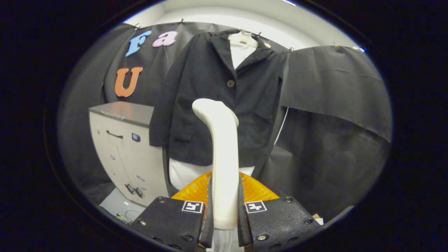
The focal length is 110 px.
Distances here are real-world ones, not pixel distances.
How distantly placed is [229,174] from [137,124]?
418 mm

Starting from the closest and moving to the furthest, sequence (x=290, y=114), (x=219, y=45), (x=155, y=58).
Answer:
(x=219, y=45) < (x=155, y=58) < (x=290, y=114)

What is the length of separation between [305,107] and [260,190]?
2.669ft

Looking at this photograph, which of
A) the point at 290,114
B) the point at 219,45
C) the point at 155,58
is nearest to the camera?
the point at 219,45

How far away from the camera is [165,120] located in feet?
1.07

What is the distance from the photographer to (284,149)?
935 millimetres

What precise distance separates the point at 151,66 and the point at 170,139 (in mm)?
782

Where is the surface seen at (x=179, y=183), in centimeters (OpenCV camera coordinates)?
(-19.2, 25.7, 37.0)

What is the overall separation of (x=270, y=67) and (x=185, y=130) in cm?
43.0

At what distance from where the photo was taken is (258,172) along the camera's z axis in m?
1.04

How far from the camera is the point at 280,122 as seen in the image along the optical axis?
3.276 feet

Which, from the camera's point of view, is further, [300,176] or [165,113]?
[300,176]

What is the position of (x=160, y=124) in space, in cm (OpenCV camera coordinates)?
(-21.9, -0.9, 32.3)

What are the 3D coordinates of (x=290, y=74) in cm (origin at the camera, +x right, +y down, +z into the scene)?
(58.7, -56.6, 81.7)

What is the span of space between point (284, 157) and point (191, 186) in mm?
993

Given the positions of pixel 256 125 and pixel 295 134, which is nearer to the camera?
pixel 256 125

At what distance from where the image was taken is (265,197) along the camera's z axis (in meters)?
0.07

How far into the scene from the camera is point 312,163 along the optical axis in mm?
595

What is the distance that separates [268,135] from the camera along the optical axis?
459mm

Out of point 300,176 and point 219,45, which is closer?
point 219,45

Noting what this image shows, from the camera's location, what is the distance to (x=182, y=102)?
1.053ft

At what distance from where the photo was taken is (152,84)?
67.2 cm

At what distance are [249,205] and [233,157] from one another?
2.58 inches
